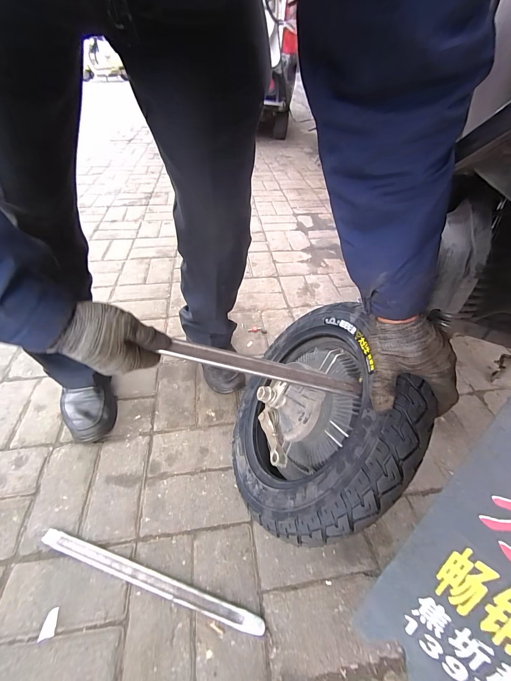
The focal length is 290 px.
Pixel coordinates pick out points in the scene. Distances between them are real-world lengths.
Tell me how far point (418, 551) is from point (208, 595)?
376mm

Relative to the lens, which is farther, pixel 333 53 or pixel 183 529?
pixel 183 529

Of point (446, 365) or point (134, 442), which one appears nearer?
point (446, 365)

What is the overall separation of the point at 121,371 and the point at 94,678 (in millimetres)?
431

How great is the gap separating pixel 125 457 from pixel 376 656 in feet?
1.72

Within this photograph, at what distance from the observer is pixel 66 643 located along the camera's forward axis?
41.2 cm

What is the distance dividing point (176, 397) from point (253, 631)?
44.7cm

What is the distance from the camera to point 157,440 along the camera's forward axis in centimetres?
63.1

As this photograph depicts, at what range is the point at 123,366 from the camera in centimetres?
31.4

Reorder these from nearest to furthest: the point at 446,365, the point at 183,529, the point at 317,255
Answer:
the point at 446,365, the point at 183,529, the point at 317,255

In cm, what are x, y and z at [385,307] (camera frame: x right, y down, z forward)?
(14.5, -3.7, 32.5)

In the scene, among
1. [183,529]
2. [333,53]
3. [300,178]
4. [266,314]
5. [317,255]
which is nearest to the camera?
[333,53]

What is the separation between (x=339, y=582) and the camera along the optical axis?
46.4 cm

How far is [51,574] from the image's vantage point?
0.47m

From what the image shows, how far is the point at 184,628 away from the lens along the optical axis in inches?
16.67

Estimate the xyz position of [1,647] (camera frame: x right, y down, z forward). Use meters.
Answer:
(-0.358, 0.434, 0.408)

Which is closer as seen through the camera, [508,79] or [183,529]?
[508,79]

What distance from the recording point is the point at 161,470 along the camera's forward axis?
23.01 inches

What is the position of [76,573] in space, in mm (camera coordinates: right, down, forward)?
(-290, 377, 469)

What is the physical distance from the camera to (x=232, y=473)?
0.58 meters

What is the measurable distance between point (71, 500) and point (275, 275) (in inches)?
35.44

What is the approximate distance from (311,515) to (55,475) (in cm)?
52.1

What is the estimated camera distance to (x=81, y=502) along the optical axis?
1.770ft
